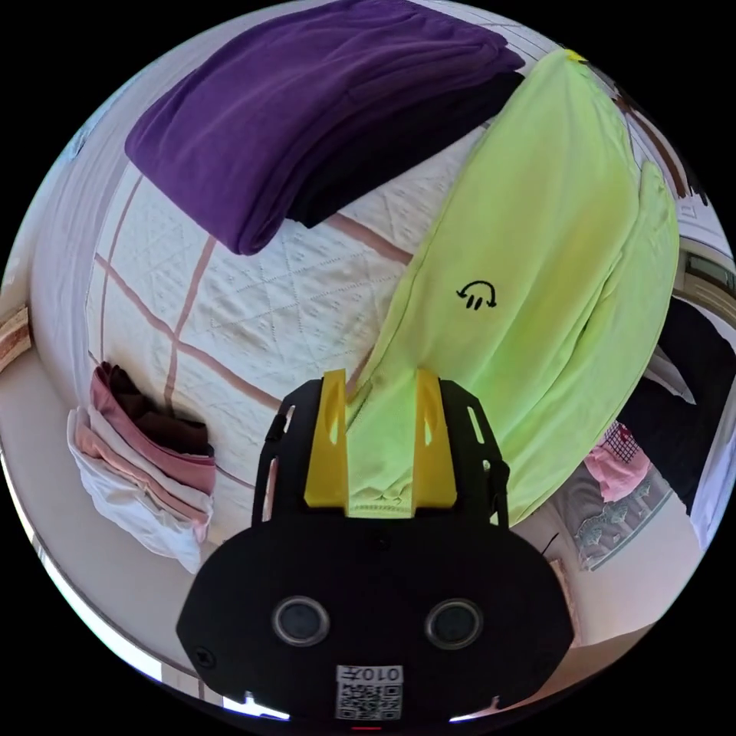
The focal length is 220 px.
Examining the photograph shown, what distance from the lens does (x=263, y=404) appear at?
0.220 metres

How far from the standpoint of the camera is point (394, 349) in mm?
186

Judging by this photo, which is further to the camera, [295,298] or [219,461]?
[219,461]

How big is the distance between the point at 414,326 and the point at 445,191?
12.4 centimetres

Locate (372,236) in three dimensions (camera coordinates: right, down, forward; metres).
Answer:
(0.001, -0.112, 0.153)

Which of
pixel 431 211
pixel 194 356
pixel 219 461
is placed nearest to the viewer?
pixel 431 211

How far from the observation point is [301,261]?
0.161m

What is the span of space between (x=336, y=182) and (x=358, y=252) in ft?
0.193

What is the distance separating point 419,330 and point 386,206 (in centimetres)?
10.9

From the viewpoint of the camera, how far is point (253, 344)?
0.191m

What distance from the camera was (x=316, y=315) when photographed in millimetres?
180

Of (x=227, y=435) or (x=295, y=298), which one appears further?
(x=227, y=435)

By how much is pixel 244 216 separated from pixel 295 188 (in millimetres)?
37

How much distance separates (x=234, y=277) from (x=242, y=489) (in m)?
0.319

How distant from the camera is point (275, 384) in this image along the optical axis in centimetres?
20.9

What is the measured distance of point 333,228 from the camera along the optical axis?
150mm

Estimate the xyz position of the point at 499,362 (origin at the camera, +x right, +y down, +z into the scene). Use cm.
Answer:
(13.4, -1.4, 20.1)

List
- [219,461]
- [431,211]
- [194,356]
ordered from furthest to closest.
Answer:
1. [219,461]
2. [194,356]
3. [431,211]

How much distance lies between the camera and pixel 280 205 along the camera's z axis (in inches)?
4.20

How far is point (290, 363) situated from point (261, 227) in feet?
0.404

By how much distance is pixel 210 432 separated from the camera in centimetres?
24.3

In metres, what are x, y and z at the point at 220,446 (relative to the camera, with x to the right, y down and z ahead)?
(-0.213, 0.100, 0.252)

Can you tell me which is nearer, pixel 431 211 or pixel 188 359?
pixel 431 211
